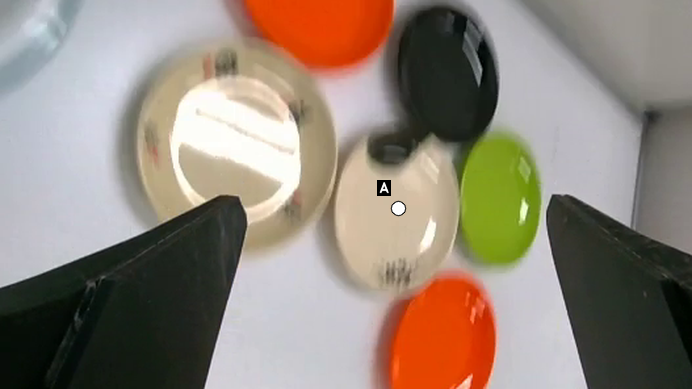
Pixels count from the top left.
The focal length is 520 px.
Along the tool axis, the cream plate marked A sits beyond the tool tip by 180 mm.
